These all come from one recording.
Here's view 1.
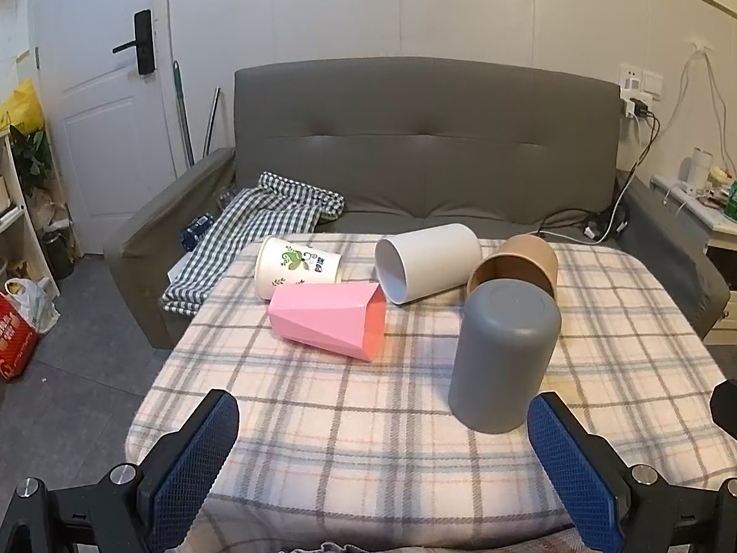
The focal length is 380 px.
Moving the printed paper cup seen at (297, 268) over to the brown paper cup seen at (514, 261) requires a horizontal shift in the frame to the right.
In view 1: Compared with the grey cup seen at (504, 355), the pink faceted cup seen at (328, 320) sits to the left in the photo.
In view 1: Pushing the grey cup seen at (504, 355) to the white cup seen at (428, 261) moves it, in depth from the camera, farther
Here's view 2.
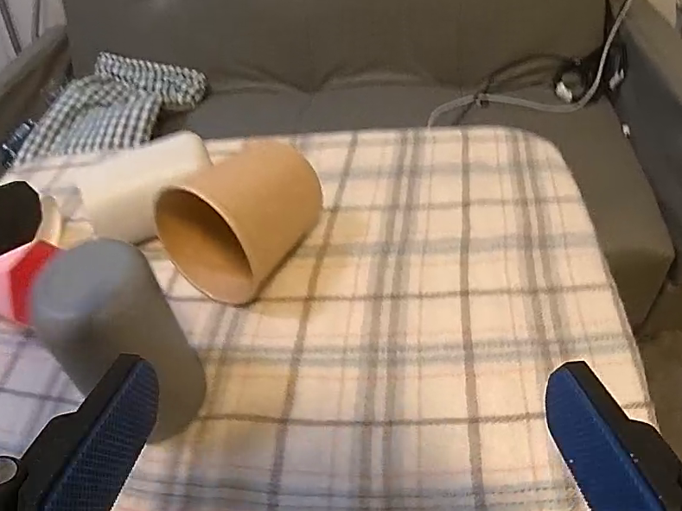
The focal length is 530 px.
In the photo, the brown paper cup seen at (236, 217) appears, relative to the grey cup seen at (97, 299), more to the right.
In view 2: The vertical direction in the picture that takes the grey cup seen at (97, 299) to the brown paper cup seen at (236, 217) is up.
